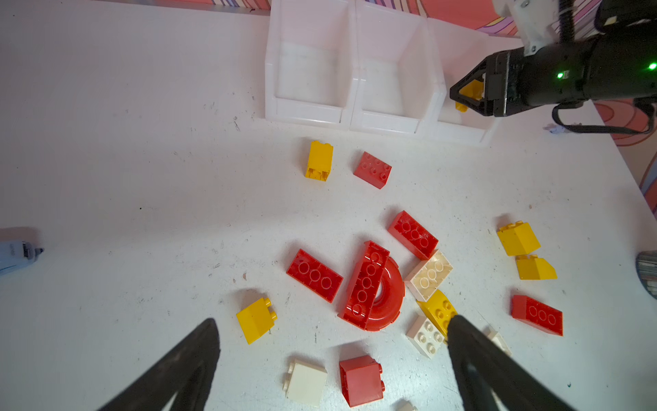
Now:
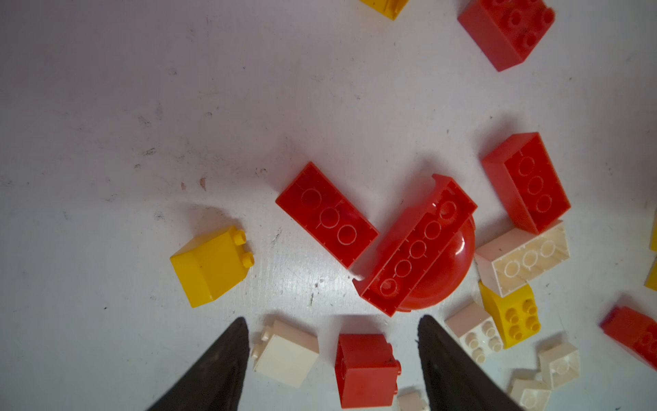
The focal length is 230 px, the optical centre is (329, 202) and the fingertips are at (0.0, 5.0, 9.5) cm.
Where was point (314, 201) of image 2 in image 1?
[305, 268]
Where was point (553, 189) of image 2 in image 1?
[425, 234]
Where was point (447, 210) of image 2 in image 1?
[375, 257]
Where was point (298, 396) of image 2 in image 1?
out of view
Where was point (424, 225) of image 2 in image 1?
[365, 268]
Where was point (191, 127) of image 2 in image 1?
[237, 248]
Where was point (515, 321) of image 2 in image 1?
[442, 316]
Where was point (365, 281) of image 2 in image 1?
[343, 309]
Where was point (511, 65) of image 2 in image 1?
[382, 186]
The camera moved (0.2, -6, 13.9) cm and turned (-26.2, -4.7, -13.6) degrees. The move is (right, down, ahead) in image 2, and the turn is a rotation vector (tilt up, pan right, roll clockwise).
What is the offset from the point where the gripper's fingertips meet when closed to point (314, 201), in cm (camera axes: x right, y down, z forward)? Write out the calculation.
Match in image 1: (305, 268)
Lens distortion: small, but non-square pixels can throw off triangulation
Depth ≈ 14.3 cm
Right of the camera = (x - centre x) × depth / focal length = (314 - 329) × 14.3 / 230 = -0.9 cm
Down from the camera = (y - centre y) × depth / focal length = (201 - 202) × 14.3 / 230 = -0.1 cm
From the fingertips = (right, down, depth) - fingertips = (-0.9, -0.1, 14.3) - (0.0, 5.0, 9.5) = (-0.9, -5.1, 4.8) cm
Between the fingers? no
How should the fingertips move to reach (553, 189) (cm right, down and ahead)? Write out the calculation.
Match in image 1: (425, 234)
Lens distortion: small
With the camera's turn undone = (425, 234) rotated by (26.2, 4.7, 13.6) degrees = (452, 152)
Disparity in x = 452 - 553 = -101 px
Pixels from centre = 452 - 329 = 123 px
Depth = (focal length × move right - pixels from centre × move ahead) / disparity = (230 × 0.2 - 123 × 13.9) / (-101) = (46 - 1709.7) / (-101) = -1663.7 / (-101) = 16.5 cm
Right of the camera = (x - centre x) × depth / focal length = (553 - 329) × 16.5 / 230 = 16.1 cm
Down from the camera = (y - centre y) × depth / focal length = (189 - 202) × 16.5 / 230 = -0.9 cm
From the fingertips = (right, down, depth) - fingertips = (16.1, -0.9, 16.5) - (0.0, 5.0, 9.5) = (16.1, -5.9, 7.0) cm
Between the fingers? no
